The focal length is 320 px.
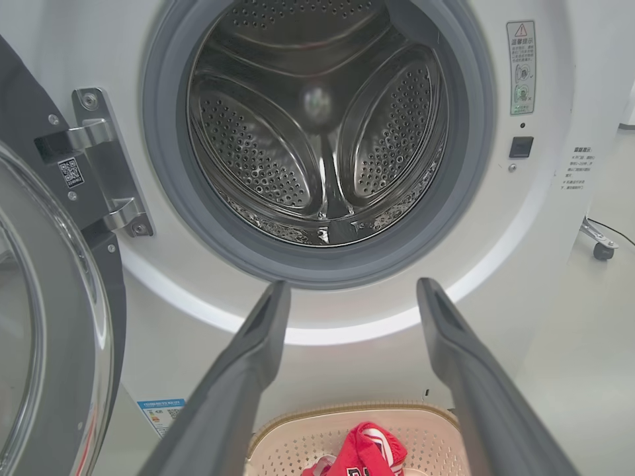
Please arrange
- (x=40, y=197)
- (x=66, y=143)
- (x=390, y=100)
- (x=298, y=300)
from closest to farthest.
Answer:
(x=40, y=197) < (x=66, y=143) < (x=298, y=300) < (x=390, y=100)

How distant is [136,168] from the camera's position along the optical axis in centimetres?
31.1

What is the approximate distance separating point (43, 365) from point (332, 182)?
1.808 feet

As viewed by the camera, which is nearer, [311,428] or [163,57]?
[163,57]

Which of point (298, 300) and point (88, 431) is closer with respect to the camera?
point (88, 431)

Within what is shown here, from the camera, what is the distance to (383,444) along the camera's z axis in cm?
39.3

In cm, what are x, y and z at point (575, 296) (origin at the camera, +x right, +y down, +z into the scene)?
(66.1, 14.9, 74.7)

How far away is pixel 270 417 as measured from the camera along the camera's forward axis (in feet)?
1.50

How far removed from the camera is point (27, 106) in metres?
0.22

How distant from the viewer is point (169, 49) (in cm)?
26.6

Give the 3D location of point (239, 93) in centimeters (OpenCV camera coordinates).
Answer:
(-14.2, -26.8, 62.5)

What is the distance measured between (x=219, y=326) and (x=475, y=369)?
35.3 cm

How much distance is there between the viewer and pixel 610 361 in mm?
569

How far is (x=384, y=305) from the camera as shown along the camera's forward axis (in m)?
0.39

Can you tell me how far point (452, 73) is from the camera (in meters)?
0.28

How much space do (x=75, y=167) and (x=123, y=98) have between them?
0.07 meters

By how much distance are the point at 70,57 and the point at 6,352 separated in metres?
0.22

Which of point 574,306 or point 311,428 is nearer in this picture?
point 311,428

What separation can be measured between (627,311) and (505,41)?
807 millimetres

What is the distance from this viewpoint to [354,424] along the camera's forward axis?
1.323 feet

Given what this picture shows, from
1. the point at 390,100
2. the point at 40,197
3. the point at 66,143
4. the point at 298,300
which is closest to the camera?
the point at 40,197

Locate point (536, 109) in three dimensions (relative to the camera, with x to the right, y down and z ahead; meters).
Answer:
(0.206, -0.122, 0.287)

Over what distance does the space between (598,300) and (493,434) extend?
96.9 centimetres
